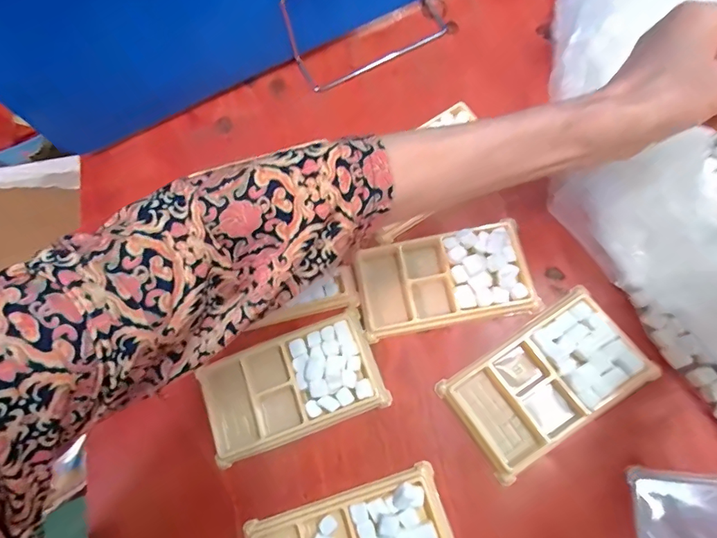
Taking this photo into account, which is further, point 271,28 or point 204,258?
point 271,28

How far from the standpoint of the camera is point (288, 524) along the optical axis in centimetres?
29.4

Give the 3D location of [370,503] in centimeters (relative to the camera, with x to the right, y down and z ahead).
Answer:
(0.8, 16.1, 29.6)

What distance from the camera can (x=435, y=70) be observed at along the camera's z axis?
442 mm

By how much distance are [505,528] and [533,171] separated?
239 mm

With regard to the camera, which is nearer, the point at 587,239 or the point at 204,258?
the point at 204,258

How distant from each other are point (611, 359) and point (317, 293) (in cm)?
22.2

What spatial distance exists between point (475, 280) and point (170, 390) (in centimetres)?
26.0

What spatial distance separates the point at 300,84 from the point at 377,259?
21.7 centimetres

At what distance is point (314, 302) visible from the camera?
34.9 centimetres

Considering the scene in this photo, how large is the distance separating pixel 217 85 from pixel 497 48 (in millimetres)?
282

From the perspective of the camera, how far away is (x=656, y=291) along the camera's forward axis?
0.322 metres

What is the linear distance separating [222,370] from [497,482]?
8.59 inches

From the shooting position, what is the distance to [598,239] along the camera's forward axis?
1.073 ft

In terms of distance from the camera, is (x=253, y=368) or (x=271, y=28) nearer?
(x=253, y=368)

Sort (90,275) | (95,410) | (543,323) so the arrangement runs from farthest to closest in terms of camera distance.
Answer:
(543,323) > (95,410) > (90,275)

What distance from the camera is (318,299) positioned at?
349 mm

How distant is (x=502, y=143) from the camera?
22.8 centimetres

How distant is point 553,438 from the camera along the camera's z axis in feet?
0.989

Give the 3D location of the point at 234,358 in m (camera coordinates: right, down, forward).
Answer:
(-0.099, 0.071, 0.340)

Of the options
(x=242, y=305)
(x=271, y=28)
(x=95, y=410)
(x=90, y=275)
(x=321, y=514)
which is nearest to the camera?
(x=90, y=275)

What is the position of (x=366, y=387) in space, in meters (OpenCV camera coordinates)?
(0.006, 0.088, 0.321)

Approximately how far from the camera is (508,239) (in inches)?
13.76
